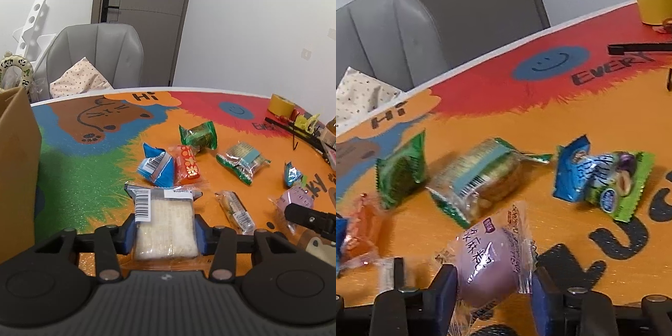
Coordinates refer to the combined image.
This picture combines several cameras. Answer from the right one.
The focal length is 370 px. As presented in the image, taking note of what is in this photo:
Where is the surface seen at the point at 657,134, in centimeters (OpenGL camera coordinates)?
(11.4, 2.5, -25.6)

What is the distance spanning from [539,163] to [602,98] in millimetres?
98

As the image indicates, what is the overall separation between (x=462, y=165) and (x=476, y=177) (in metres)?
0.023

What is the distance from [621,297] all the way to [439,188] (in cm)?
15.2

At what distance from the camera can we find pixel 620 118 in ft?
0.945

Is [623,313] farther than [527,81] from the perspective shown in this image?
No

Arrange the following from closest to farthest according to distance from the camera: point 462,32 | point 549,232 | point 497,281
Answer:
point 497,281, point 549,232, point 462,32

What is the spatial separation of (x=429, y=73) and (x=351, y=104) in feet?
0.767

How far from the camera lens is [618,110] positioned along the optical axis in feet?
0.981

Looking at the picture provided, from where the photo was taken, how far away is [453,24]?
1.838 m

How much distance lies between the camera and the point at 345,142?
1.516ft

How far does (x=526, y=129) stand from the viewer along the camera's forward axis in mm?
322

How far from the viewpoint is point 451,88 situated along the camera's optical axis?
1.545 ft

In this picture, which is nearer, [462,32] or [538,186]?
[538,186]

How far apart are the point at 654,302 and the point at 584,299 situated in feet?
0.065

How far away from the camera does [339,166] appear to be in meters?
0.405

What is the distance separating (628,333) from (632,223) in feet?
0.397

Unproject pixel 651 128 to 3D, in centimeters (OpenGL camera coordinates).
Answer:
(11.3, 3.1, -26.4)

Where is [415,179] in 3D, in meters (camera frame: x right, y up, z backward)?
(-0.072, -0.008, -0.292)

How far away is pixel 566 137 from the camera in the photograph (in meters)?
0.292

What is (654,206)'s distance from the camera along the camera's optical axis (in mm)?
205

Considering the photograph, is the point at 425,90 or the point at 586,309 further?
the point at 425,90

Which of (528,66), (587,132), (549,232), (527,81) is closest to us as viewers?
(549,232)
